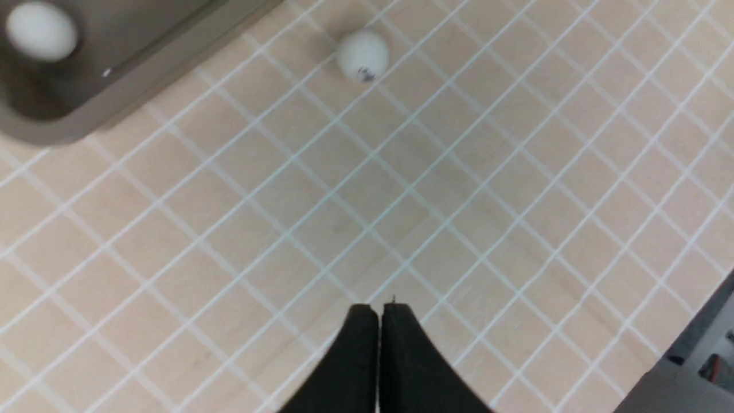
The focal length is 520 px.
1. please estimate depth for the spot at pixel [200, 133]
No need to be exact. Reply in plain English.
The z-distance from the camera to the spot at pixel [200, 133] is 382 mm.
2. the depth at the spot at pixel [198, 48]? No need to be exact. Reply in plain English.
The z-distance from the camera to the spot at pixel [198, 48] is 300 mm.
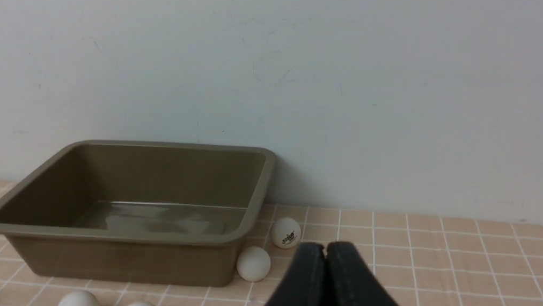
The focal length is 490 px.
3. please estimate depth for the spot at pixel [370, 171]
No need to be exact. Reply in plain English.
The z-distance from the camera to the spot at pixel [370, 171] is 683 mm.
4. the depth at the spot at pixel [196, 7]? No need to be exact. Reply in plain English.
The z-distance from the camera to the spot at pixel [196, 7] is 630 mm.
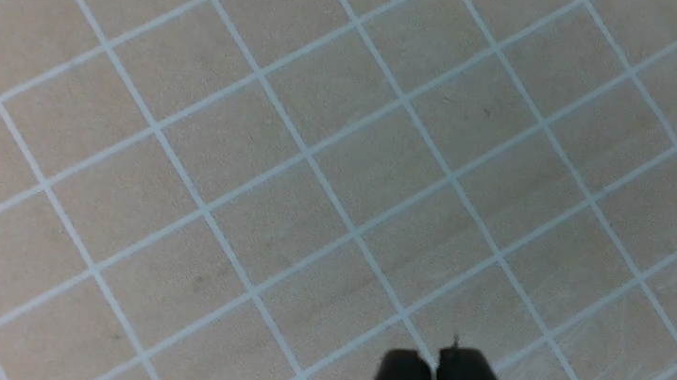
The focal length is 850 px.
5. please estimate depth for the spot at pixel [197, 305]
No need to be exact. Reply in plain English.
The z-distance from the camera to the spot at pixel [197, 305] is 346 mm.
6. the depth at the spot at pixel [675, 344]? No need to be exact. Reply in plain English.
The z-distance from the camera to the spot at pixel [675, 344] is 351 mm.
